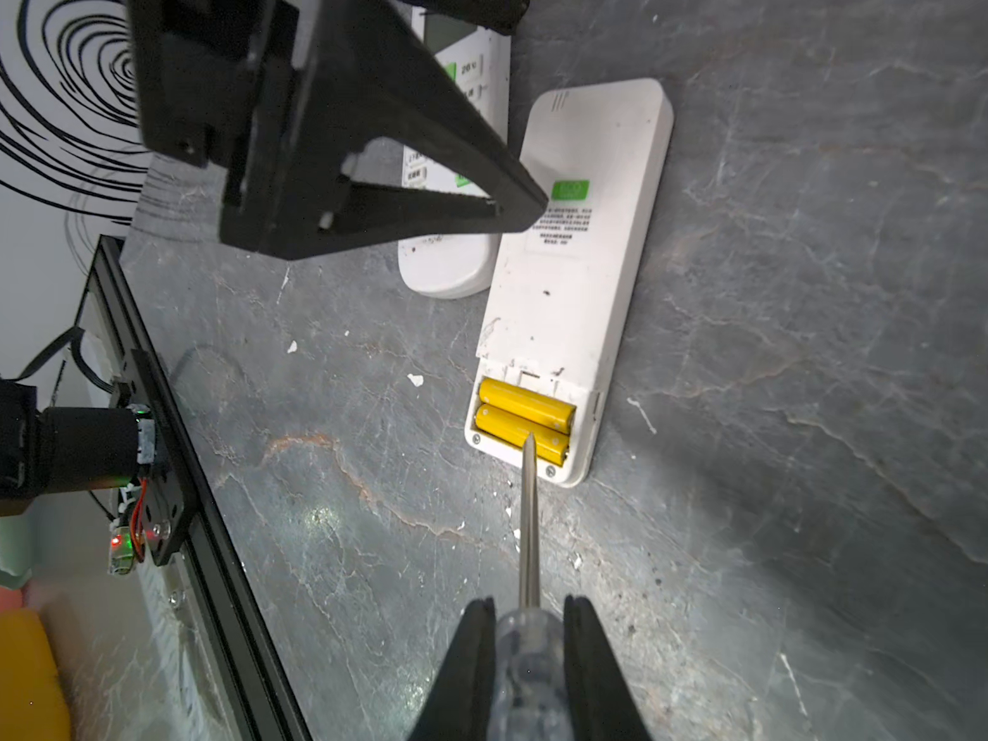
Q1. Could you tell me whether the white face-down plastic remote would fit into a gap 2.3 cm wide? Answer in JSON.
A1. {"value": false}

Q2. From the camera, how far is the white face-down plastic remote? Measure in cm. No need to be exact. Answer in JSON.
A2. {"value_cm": 15}

